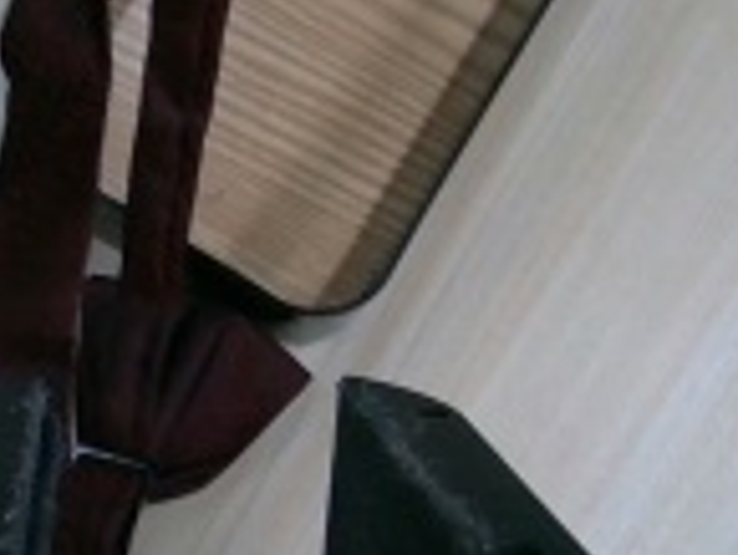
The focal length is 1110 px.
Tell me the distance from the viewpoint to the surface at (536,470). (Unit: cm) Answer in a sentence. Relative to the camera, the surface at (536,470) sits at a depth of 28.6 cm.
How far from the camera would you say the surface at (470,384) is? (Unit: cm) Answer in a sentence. Along the camera's viewing axis, the surface at (470,384) is 28.8 cm out.
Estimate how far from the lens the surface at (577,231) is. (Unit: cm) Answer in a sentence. From the look of it, the surface at (577,231) is 30.7 cm from the camera.
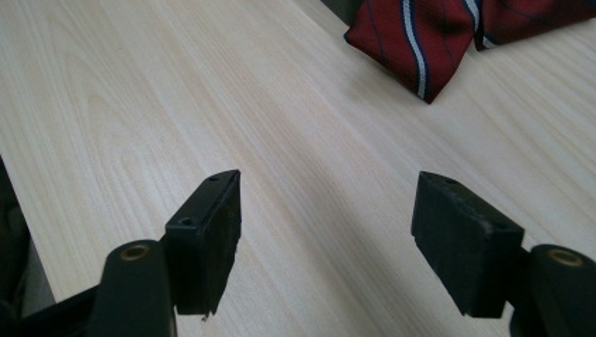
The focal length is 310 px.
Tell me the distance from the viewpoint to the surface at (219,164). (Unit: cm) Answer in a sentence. Relative to the camera, the surface at (219,164) sits at a depth of 17.7 cm.
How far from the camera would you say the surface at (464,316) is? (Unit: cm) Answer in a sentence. Along the camera's viewing axis, the surface at (464,316) is 14.1 cm out.
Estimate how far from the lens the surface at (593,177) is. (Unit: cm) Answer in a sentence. From the look of it, the surface at (593,177) is 15.0 cm from the camera.
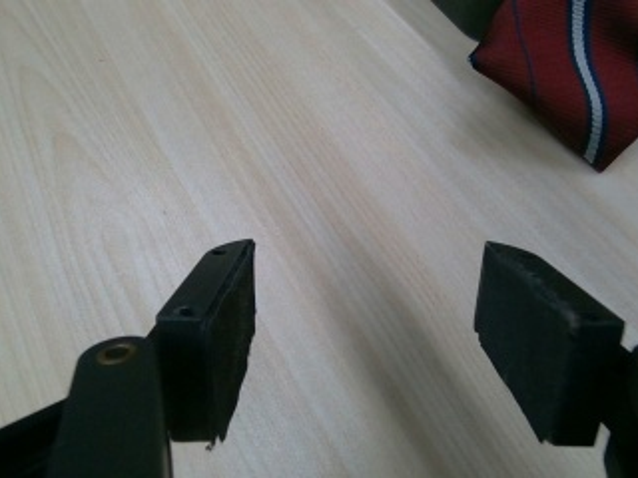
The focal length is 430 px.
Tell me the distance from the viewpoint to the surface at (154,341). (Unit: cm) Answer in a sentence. Relative to the camera, the surface at (154,341) sits at a depth of 7.0 cm.
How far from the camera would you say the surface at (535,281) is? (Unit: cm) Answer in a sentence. Along the camera's viewing axis, the surface at (535,281) is 7.9 cm out.
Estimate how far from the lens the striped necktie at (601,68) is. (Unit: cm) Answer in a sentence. From the look of it, the striped necktie at (601,68) is 13.4 cm from the camera.
